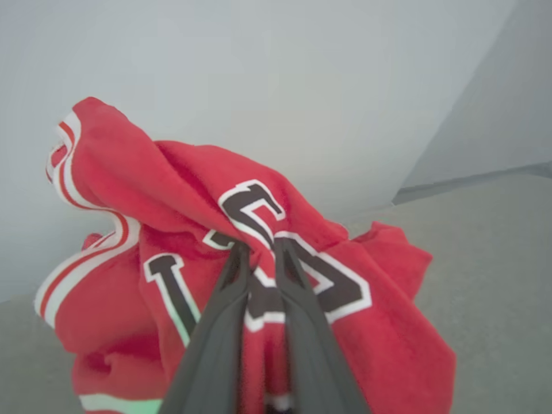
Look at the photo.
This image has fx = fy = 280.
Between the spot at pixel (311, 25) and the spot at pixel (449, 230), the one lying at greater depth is the spot at pixel (449, 230).
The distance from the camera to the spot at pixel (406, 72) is 421 millimetres.
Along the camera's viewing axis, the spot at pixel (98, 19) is 245 millimetres out.
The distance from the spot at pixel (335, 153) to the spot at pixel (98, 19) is 382 millimetres.
